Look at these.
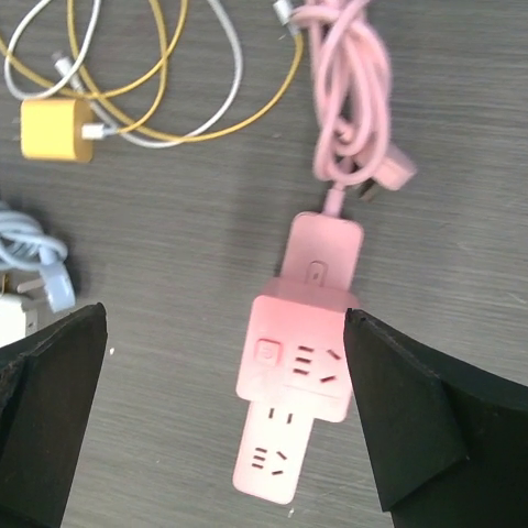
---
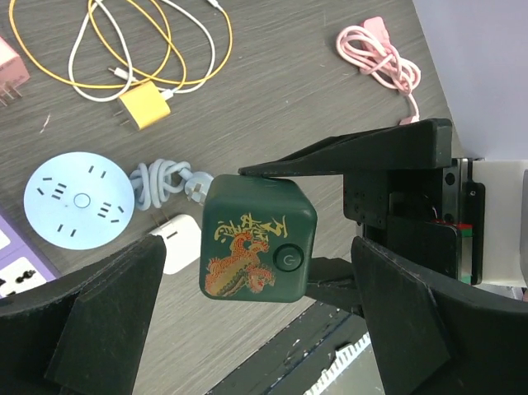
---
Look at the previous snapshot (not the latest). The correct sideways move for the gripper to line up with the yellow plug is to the left.
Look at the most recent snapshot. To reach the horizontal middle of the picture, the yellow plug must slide right.
